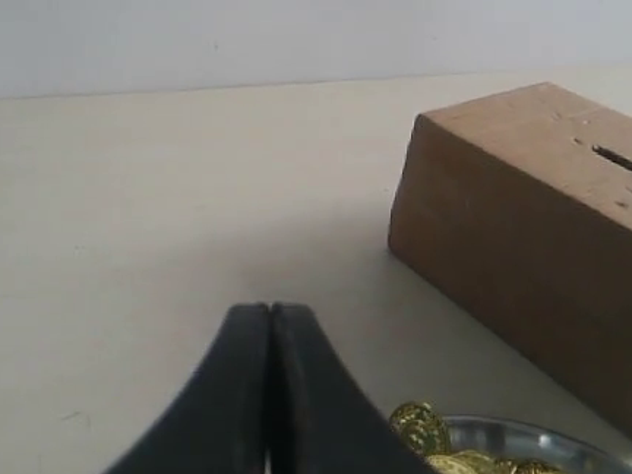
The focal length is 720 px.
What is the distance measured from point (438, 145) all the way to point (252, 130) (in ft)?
0.77

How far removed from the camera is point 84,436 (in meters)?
0.34

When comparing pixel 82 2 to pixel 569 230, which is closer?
pixel 569 230

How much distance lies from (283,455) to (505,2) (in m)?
0.74

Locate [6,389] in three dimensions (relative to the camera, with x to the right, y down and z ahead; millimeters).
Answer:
(-152, 75, 356)

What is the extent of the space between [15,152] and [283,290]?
0.827 feet

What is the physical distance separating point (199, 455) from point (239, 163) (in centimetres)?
50.4

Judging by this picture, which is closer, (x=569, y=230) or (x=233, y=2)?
(x=569, y=230)

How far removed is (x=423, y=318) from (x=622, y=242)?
127 mm

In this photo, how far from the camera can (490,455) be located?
35.3 centimetres

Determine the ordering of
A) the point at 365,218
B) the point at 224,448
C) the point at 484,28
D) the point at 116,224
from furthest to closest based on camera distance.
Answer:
the point at 484,28
the point at 365,218
the point at 116,224
the point at 224,448

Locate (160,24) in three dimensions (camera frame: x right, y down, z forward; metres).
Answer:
(-0.140, -0.191, 0.627)

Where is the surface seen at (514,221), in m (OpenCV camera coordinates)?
(0.107, -0.009, 0.399)

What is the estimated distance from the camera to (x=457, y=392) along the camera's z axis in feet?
1.30

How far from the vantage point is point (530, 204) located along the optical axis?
38.8cm

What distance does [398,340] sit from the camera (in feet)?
1.39

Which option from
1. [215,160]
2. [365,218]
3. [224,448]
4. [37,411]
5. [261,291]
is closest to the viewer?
[224,448]

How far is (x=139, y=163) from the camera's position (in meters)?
0.55

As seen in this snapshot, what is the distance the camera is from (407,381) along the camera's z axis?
39.8 cm

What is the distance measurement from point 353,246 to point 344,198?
62 mm

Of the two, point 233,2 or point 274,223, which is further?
point 233,2

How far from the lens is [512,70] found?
0.81 metres

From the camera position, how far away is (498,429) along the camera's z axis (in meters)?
0.36
